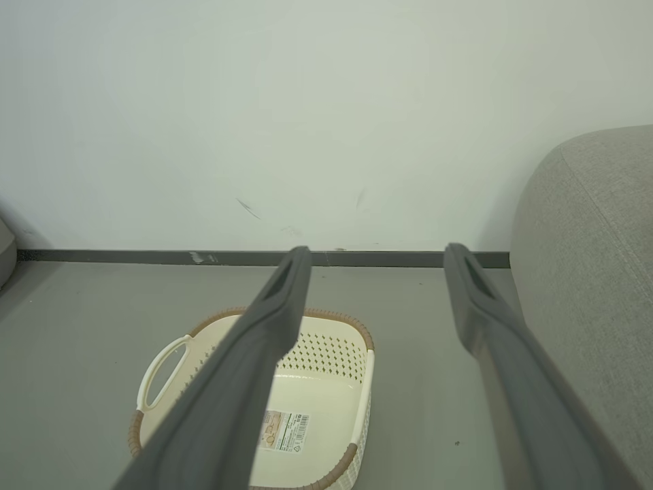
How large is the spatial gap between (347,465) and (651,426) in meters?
0.267

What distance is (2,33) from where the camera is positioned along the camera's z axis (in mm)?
601

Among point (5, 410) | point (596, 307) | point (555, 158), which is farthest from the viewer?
point (5, 410)

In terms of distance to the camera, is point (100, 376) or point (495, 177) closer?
point (495, 177)

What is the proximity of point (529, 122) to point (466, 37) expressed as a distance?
16.2cm

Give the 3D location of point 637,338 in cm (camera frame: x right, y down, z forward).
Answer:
(23.2, 7.0, 22.4)

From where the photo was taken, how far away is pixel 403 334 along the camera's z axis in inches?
24.44

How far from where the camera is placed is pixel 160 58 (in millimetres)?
564

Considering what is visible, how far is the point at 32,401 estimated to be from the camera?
0.674 m

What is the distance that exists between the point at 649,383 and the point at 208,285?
0.815 metres

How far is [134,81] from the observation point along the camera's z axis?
604mm

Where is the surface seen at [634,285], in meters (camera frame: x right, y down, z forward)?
(0.246, 0.033, 0.241)

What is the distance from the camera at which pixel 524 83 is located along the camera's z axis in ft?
1.472

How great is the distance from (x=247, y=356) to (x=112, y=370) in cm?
77.8

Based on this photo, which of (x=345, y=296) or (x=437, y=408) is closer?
(x=437, y=408)

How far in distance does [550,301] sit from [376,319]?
0.349m

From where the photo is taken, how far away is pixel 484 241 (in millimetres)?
653

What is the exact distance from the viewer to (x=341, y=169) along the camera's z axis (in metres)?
0.620

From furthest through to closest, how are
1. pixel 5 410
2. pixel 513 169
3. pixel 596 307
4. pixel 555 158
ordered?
pixel 5 410
pixel 513 169
pixel 555 158
pixel 596 307

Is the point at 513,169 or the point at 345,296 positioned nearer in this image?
the point at 513,169

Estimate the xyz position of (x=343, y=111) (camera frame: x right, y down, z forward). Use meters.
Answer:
(0.031, -0.218, 0.546)

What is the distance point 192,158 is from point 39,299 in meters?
0.637

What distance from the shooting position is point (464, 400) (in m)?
0.504
